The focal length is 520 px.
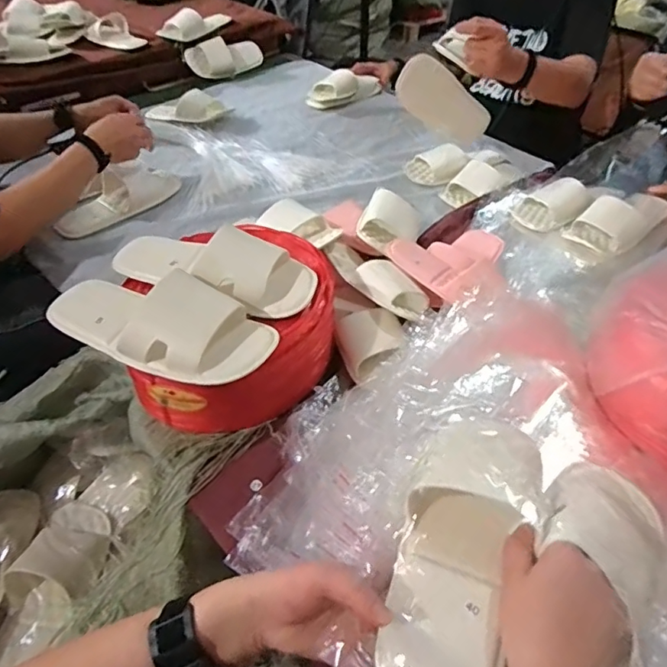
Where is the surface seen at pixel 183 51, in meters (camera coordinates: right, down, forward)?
(-0.429, -0.807, 1.502)

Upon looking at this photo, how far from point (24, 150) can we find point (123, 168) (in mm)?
242

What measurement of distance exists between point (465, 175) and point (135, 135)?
0.662 metres

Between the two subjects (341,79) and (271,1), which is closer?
(341,79)

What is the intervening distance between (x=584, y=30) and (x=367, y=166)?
26.12 inches

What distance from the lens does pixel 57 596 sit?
2.303ft

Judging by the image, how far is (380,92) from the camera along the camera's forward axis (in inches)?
59.01

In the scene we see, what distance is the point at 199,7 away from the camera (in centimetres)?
192.0

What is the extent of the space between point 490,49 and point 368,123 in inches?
18.27

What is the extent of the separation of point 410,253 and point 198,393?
15.74 inches

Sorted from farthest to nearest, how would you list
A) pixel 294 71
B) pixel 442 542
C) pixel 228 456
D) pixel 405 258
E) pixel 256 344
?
pixel 294 71 → pixel 405 258 → pixel 228 456 → pixel 256 344 → pixel 442 542

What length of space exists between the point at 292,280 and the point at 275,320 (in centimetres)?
6.6

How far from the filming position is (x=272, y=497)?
0.556m

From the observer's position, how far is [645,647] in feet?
1.364

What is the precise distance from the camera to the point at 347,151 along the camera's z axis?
1.281m

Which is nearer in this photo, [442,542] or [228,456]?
[442,542]

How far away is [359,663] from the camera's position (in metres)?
0.383

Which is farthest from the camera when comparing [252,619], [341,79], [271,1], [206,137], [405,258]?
[271,1]

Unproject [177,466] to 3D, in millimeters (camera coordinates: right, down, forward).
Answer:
(-188, 160, 624)

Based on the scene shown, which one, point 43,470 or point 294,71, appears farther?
point 294,71

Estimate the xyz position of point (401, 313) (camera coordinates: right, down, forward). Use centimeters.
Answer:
(9.5, -2.8, 73.1)

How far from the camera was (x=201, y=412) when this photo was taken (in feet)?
2.061

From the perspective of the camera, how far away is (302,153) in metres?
1.229
